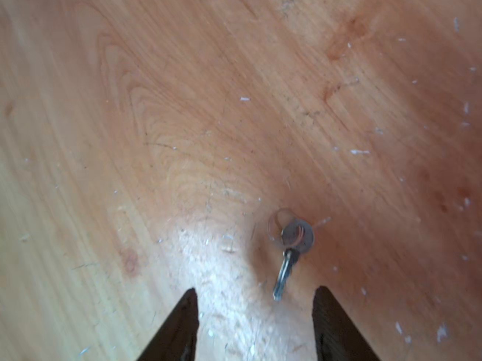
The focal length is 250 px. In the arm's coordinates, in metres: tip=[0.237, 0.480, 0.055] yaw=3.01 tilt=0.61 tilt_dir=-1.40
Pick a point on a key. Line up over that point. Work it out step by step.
Key: pixel (288, 251)
Spot straight below the gripper: (268, 270)
Offset right in the image: about 0.010 m
Offset up in the image: about 0.009 m
Image right, in the arm's axes = (cos(yaw), sin(yaw)) = (cos(3.01), sin(3.01)) = (-0.991, 0.131)
Image up, in the arm's axes = (-sin(yaw), cos(yaw)) = (-0.131, -0.991)
Move = offset right * image right + offset up * image up = 0.010 * (-0.991, 0.131) + 0.009 * (-0.131, -0.991) = (-0.011, -0.008) m
Target = tip + move = (0.237, 0.480) + (-0.011, -0.008) = (0.226, 0.472) m
Length of the move = sqrt((-0.011)^2 + (-0.008)^2) = 0.014 m
Lined up to begin with (within 0.02 m)? 0.014 < 0.02, so yes
